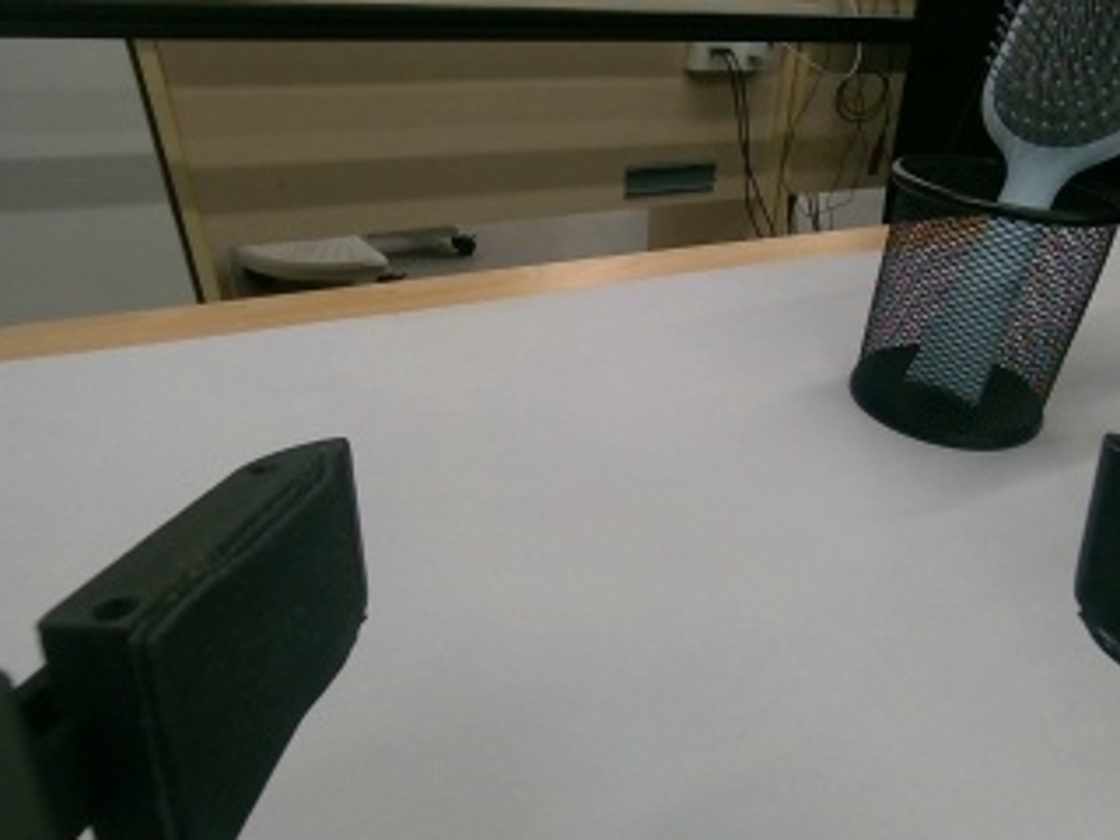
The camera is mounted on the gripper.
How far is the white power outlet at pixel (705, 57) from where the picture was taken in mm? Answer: Approximately 1445 mm.
